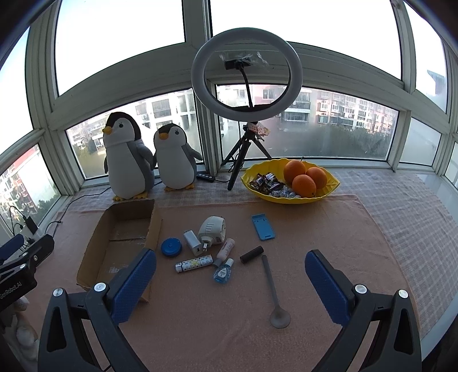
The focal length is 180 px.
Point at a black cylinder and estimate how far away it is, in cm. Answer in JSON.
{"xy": [251, 254], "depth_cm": 35.3}
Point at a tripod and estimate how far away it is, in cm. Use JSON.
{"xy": [246, 77], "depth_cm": 36.2}
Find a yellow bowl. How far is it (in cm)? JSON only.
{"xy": [289, 197], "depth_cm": 46.3}
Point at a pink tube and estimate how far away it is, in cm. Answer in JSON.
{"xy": [225, 248], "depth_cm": 36.4}
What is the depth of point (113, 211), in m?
0.441
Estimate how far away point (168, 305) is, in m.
0.281
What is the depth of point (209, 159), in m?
0.582
